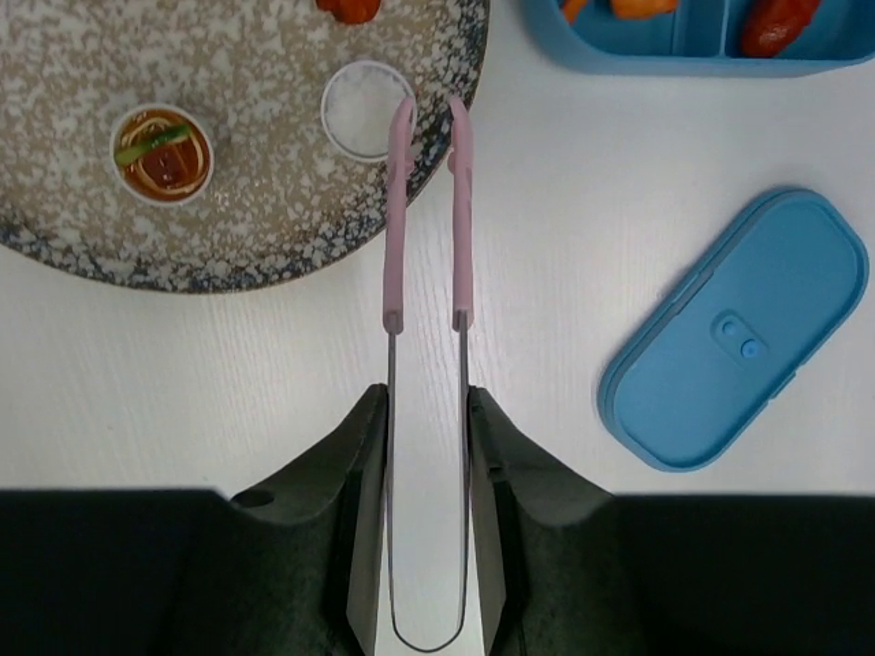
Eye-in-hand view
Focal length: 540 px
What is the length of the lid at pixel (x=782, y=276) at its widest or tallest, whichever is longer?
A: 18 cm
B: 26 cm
A
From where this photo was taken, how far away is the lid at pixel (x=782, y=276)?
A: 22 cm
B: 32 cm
B
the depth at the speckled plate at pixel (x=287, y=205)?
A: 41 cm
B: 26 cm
B
